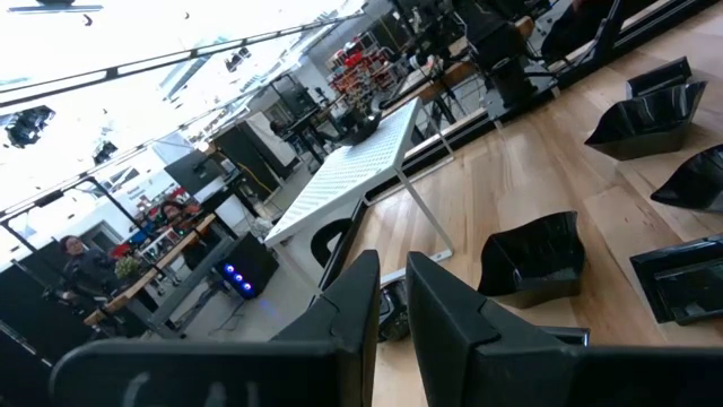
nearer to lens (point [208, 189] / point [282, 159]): Point [208, 189].
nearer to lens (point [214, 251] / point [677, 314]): Point [677, 314].
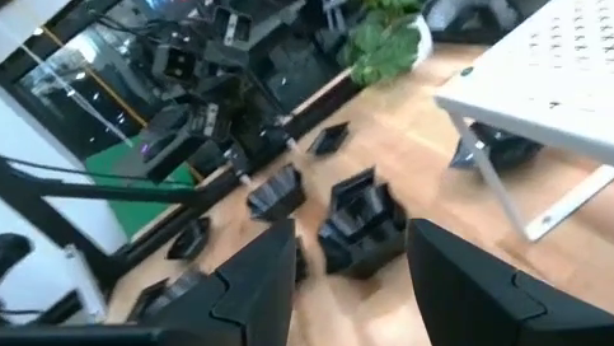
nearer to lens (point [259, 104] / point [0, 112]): Point [259, 104].
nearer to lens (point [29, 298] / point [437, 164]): Point [437, 164].
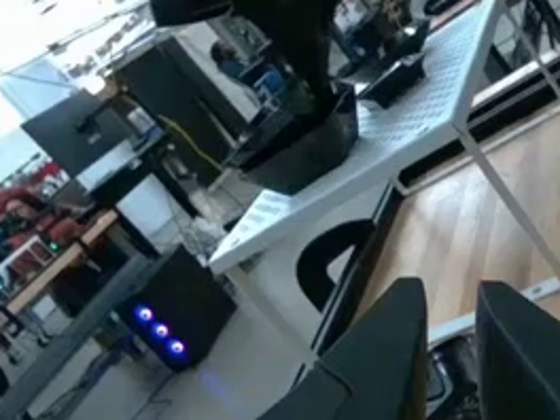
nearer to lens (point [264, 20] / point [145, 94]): Point [264, 20].
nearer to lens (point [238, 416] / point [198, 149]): Point [238, 416].
